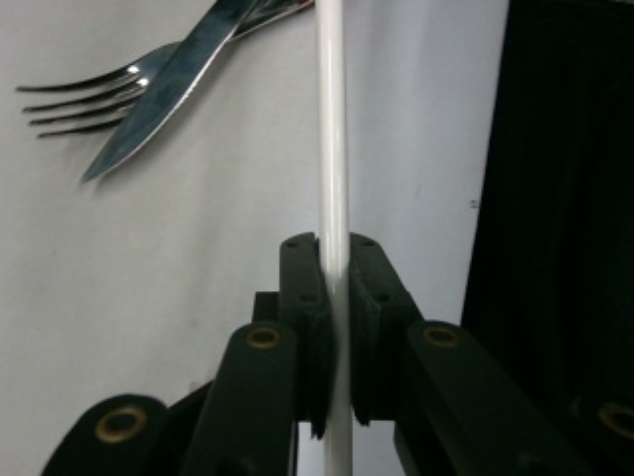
Question: Roughly how far is the point at 254,223 from the point at 274,46 in the actual scene?
[A] 12.6 cm
[B] 22.6 cm
[C] 40.6 cm
[D] 7.0 cm
Answer: D

Question: Roughly how far is the point at 316,290 from the point at 375,217 in the actual scene?
[A] 7.5 cm
[B] 4.4 cm
[C] 1.5 cm
[D] 2.6 cm
Answer: A

Question: Roughly how far is the point at 177,209 from the point at 367,413 in the actual scene?
[A] 10.2 cm
[B] 17.8 cm
Answer: A

Question: I'm trying to figure out if the point at 535,171 or the point at 177,209 is closer to the camera. Which?
[A] the point at 535,171
[B] the point at 177,209
Answer: B

Question: At what distance from the camera does the point at 254,223 appear?
[A] 32.5 cm
[B] 15.1 cm
Answer: B

Question: Less than 9 cm between the lens and the point at 375,217?
[A] Yes
[B] No
Answer: B

Question: Report the depth value at the point at 367,413.
[A] 3.9 cm
[B] 8.0 cm
[C] 5.6 cm
Answer: B

